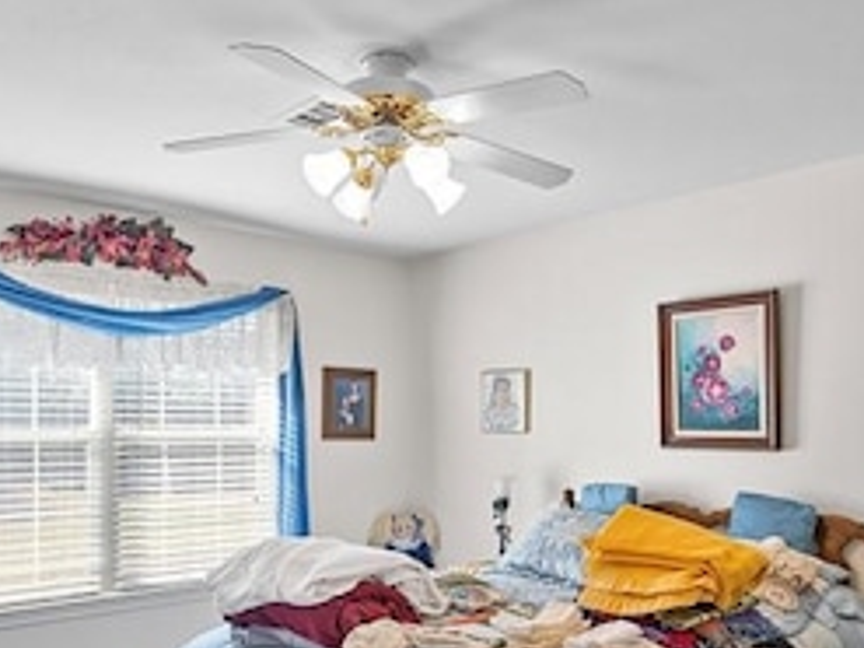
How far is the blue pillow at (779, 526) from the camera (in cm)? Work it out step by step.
Opposite edges: (729, 509), (820, 529)
True span: about 37.2 cm
Span in the image = sqrt((820 - 729)^2 + (529 - 509)^2) = 93 px
Focal length: about 880 px
Depth = focal length * true span / span in the image = 880 * 37.2 / 93 = 352.0 cm
